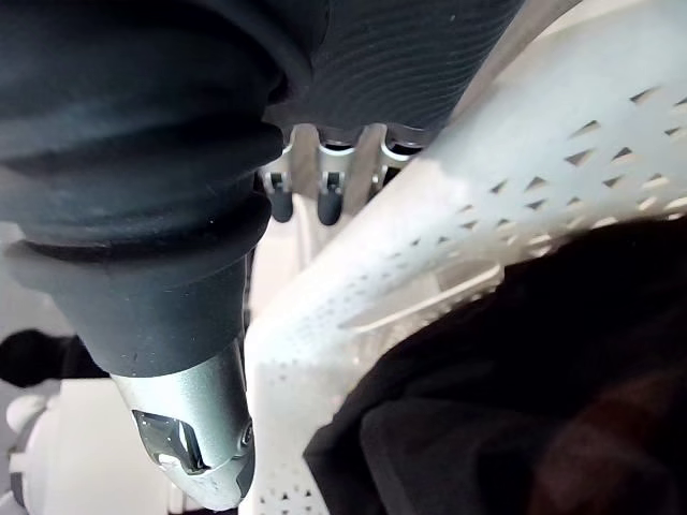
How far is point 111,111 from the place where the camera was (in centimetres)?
3.9

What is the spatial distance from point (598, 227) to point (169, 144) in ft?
0.45

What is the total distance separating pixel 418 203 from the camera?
0.342 feet

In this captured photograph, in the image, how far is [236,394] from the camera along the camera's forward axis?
0.243 ft

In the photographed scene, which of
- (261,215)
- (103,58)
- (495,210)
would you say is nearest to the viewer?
(103,58)

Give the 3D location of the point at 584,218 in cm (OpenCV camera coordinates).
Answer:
(8.5, -1.8, 11.0)

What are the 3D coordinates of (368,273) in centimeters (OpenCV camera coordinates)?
(1.5, 0.1, 14.6)

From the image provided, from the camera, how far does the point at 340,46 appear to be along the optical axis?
6.0cm

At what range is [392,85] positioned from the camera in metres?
0.07

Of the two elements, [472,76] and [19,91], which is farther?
[472,76]

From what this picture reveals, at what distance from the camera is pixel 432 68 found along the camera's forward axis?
6.8 cm

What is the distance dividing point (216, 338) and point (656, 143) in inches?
4.64

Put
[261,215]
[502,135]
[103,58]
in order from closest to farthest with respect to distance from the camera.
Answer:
1. [103,58]
2. [261,215]
3. [502,135]

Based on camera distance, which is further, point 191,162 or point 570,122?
point 570,122

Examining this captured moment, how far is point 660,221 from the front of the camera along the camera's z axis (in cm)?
10.7

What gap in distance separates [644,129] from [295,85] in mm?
86

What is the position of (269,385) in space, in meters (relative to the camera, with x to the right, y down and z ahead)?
(-0.045, 0.080, 0.226)

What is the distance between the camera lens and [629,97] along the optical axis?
0.240ft

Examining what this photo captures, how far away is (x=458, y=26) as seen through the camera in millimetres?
61

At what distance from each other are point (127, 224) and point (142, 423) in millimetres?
46

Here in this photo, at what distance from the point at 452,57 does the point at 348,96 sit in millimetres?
22

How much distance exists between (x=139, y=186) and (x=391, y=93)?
58mm

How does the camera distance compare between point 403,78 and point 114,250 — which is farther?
point 403,78
